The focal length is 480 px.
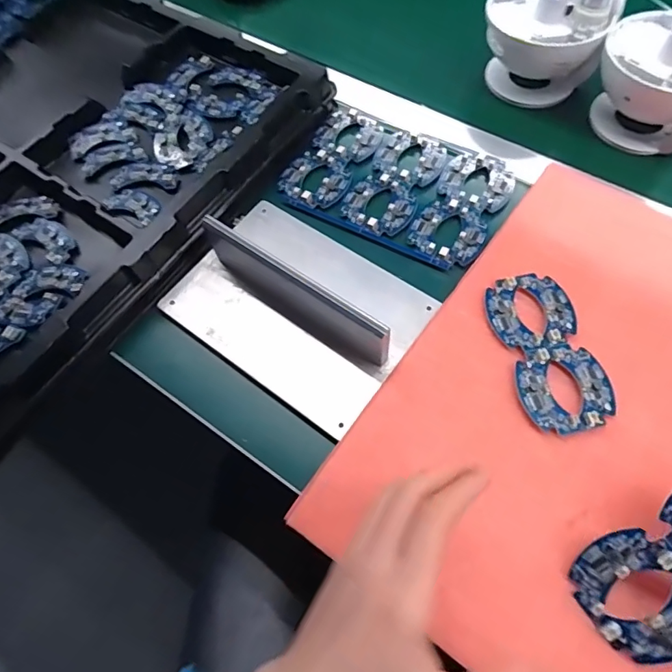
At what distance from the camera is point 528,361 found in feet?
1.167

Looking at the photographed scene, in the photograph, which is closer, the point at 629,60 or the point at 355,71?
the point at 629,60

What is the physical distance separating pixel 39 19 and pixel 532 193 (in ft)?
1.975

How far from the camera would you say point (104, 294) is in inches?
15.18

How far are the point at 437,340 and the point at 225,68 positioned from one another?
377 mm

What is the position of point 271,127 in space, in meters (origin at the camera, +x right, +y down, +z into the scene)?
(-0.061, -0.198, 0.455)

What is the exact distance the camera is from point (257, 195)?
0.464 metres

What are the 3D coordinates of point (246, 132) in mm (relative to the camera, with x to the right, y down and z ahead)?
(-83, -189, 446)

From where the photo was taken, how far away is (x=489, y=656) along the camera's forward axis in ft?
0.978

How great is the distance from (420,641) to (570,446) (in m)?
0.178

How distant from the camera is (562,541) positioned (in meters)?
0.312

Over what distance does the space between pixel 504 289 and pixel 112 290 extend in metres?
0.315

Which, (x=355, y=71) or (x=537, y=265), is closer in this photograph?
(x=537, y=265)

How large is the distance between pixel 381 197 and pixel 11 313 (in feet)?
1.090

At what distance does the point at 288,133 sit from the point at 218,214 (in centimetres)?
11.3

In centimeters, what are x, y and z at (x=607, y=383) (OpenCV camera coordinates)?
(19.8, 3.4, 35.0)

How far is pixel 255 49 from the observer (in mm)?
494

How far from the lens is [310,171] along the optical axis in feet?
1.553

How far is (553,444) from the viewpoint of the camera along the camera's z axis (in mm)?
336

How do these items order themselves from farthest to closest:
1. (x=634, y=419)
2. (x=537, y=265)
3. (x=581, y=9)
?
(x=581, y=9)
(x=537, y=265)
(x=634, y=419)

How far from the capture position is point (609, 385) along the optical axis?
0.350 metres

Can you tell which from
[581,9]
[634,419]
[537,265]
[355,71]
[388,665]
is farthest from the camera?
[355,71]

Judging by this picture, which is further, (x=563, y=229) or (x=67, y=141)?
(x=67, y=141)
